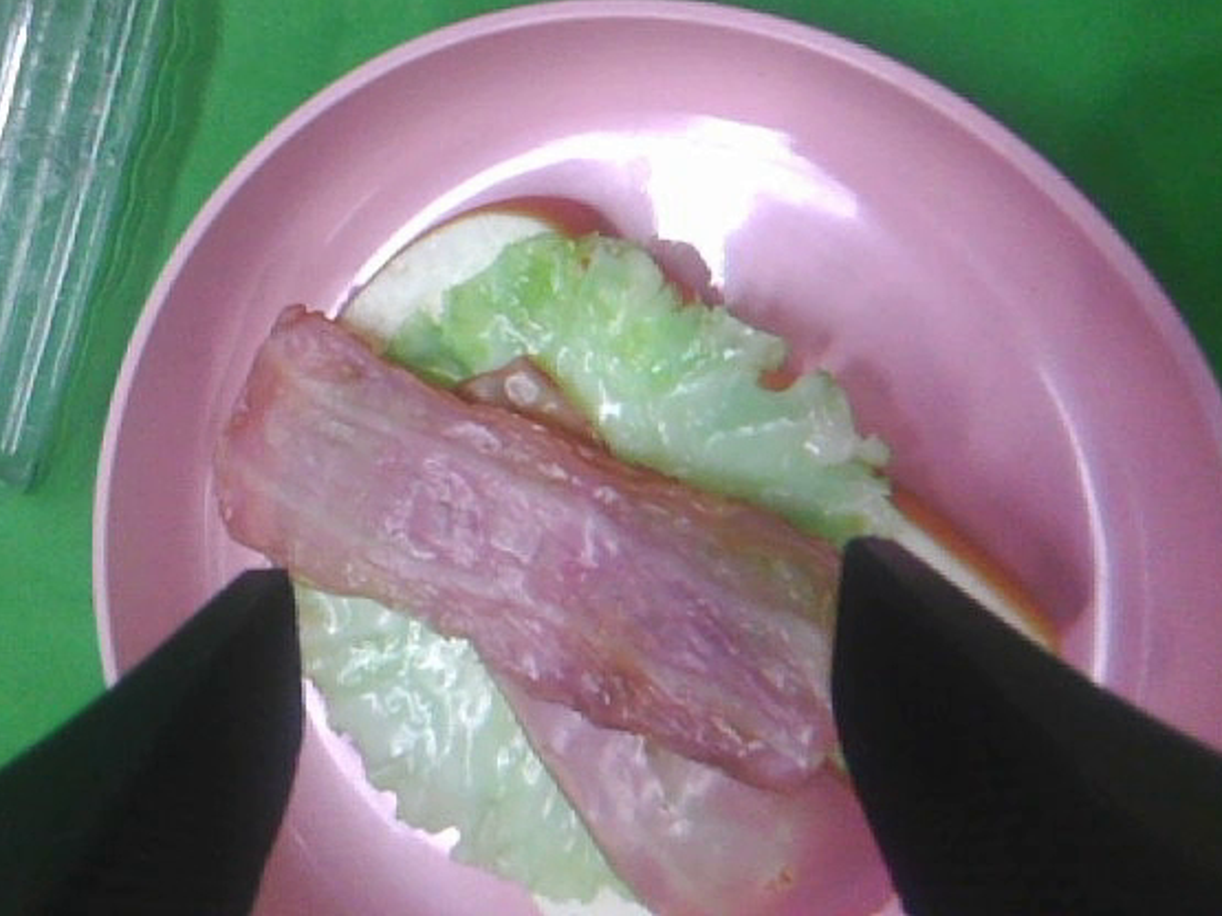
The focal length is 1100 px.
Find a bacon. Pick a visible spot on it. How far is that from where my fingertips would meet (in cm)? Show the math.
Where the fingertips would meet: pixel (548, 633), depth ~ 12.0 cm
Bacon: pixel (657, 606), depth ~ 18.8 cm
Forward = object depth - fingertip depth = 18.8 - 12.0 = 6.8 cm
Right of the fingertips ~ 1.9 cm
Down from the fingertips ~ 1.3 cm
Straight-line distance = sqrt(forward**2 + right**2 + down**2) = sqrt(6.8**2 + 1.9**2 + 1.3**2) = 7.2 cm
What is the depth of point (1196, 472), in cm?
16.6
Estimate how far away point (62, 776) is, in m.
0.078
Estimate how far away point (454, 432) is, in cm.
19.9
